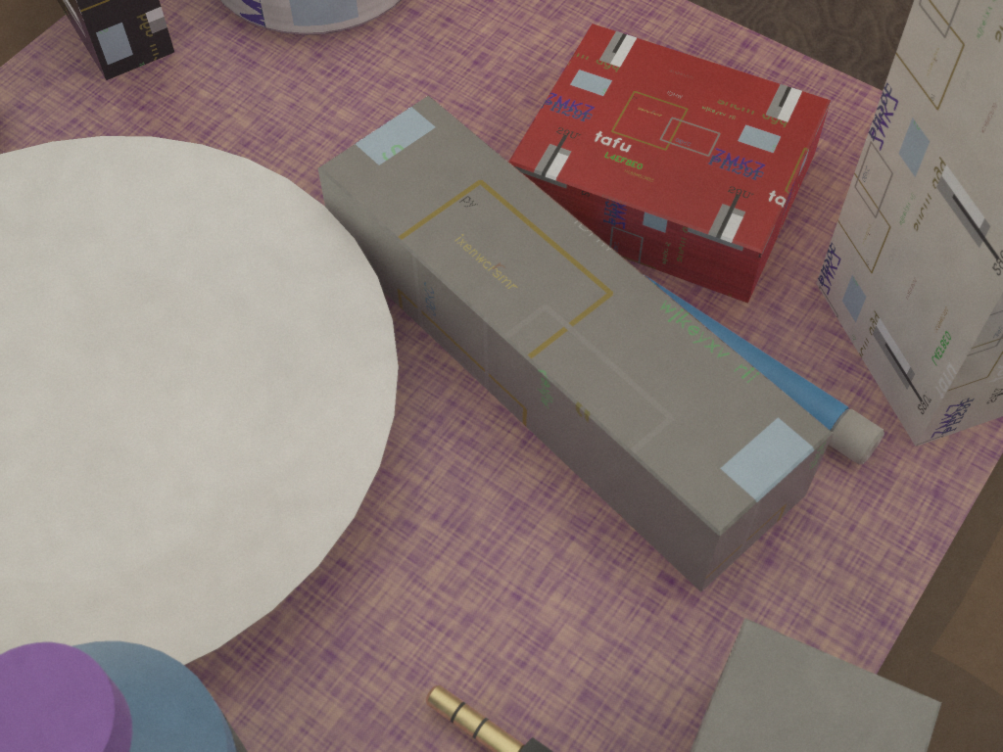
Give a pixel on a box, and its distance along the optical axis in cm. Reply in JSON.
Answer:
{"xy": [673, 157], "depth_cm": 42.2}

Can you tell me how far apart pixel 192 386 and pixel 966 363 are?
232mm

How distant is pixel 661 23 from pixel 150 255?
0.212m

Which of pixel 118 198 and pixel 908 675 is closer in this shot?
pixel 908 675

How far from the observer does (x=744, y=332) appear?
42.0cm

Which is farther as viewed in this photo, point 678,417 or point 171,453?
point 171,453

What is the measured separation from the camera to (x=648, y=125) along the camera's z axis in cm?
42.9

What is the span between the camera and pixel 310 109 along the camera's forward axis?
0.472 m

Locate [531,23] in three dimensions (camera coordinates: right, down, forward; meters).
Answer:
(0.011, -0.135, 0.495)

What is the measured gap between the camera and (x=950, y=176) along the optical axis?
333mm

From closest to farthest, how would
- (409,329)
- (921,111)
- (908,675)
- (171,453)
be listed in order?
(921,111) < (908,675) < (171,453) < (409,329)

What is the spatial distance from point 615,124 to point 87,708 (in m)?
0.268

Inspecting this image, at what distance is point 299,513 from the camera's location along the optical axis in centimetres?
37.0

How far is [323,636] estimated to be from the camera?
0.367 m

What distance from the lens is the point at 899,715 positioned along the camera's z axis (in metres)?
0.304

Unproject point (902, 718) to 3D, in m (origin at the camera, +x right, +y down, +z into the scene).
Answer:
(0.095, 0.081, 0.304)

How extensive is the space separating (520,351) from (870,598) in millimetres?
124

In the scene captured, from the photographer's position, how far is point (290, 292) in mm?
416
